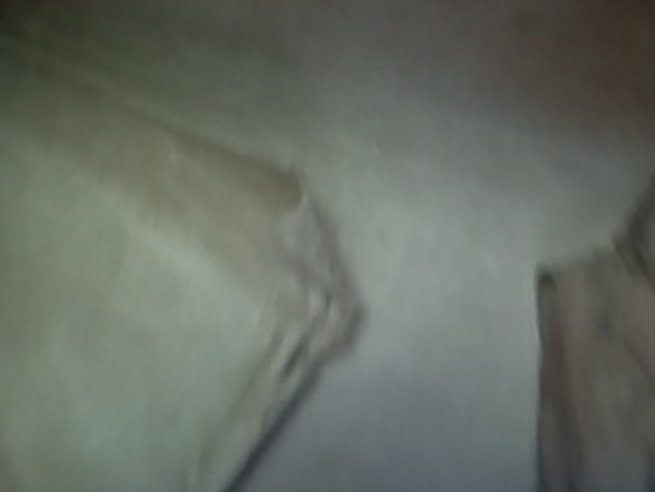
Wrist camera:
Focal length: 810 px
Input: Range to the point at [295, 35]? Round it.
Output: 11 cm.
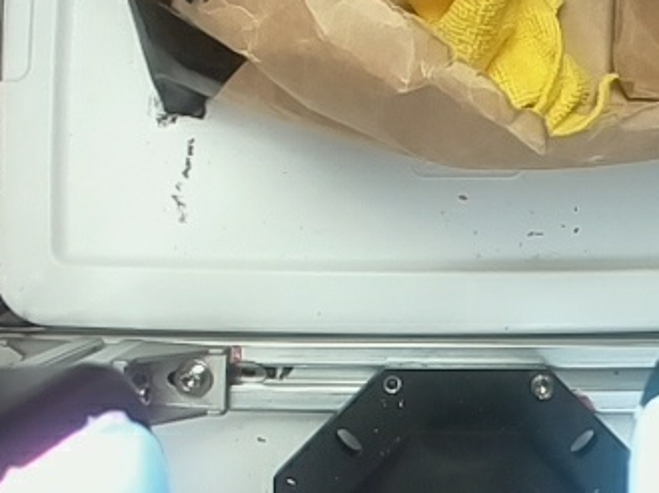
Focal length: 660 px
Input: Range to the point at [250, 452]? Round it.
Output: 31 cm.
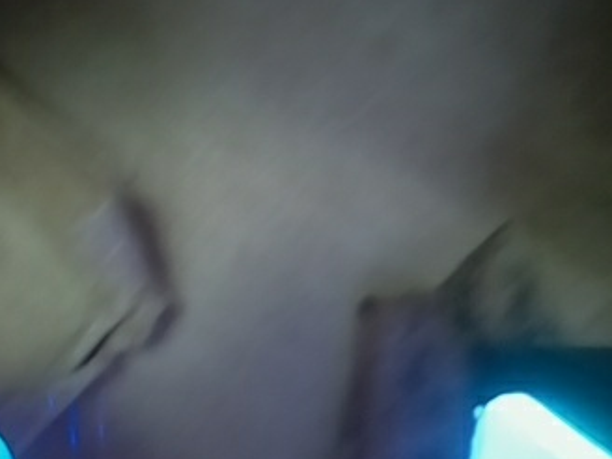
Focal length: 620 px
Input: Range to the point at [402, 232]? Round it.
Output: 8 cm.
